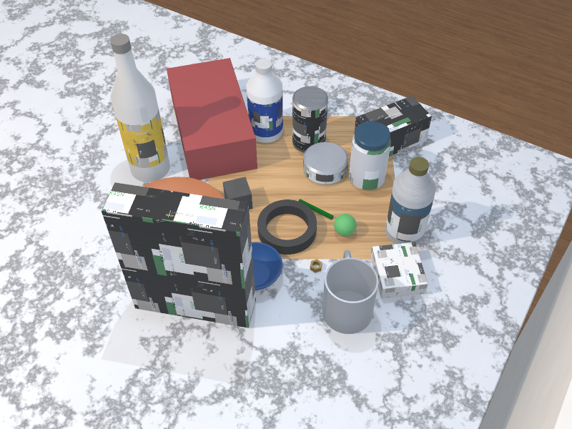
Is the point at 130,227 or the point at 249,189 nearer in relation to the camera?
the point at 130,227

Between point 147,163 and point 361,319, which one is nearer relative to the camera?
point 361,319

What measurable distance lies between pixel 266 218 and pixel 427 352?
35.8 centimetres

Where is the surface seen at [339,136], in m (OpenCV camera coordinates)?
(0.108, -0.155, 1.367)

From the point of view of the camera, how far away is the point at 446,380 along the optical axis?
3.425ft

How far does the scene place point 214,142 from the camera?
4.071 ft

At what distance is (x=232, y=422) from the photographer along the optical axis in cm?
100.4

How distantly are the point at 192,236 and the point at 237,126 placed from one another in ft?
1.28

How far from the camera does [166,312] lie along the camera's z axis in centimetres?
111.4

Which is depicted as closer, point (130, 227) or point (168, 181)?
point (130, 227)

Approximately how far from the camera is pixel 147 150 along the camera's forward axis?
4.038 ft

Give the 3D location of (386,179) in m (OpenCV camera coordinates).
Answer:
(0.191, -0.066, 1.296)

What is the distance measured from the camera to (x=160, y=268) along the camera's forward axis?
1.01 m

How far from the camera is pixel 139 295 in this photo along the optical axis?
1.09 meters

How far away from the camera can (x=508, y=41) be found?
269.7 centimetres

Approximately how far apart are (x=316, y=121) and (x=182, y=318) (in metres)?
0.44

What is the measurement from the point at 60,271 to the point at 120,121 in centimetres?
27.7
